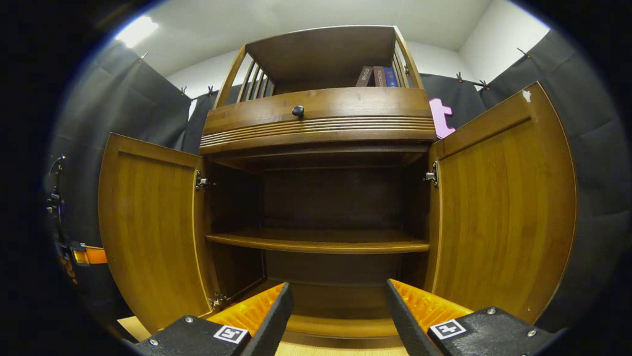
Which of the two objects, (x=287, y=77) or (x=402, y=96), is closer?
(x=402, y=96)

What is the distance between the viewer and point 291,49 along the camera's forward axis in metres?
0.669

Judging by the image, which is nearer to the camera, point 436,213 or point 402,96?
point 436,213

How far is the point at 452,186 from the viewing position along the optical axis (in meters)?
0.278

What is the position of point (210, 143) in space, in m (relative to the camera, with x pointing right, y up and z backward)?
(-0.279, 0.106, -0.462)

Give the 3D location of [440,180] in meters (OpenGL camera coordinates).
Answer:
(0.234, -0.002, -0.320)

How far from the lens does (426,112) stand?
1.187 feet

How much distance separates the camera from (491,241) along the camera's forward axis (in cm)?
16.0

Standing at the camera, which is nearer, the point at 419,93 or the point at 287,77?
the point at 419,93

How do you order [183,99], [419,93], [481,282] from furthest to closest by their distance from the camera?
[183,99], [419,93], [481,282]

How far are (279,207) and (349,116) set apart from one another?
526 mm

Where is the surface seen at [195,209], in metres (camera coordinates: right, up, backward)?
(-0.309, -0.084, -0.428)

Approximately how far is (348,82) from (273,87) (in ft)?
1.281

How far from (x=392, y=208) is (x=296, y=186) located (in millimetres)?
389

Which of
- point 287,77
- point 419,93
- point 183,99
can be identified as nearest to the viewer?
point 419,93

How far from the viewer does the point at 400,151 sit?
383 millimetres

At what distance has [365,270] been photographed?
69.1 centimetres

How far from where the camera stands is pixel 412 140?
35.9 centimetres

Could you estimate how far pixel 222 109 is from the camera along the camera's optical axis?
0.484 m

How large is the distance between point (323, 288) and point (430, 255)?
20.76 inches

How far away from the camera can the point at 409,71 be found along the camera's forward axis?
450 millimetres

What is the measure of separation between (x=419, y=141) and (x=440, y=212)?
0.169m

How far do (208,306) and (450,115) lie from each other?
146.6cm
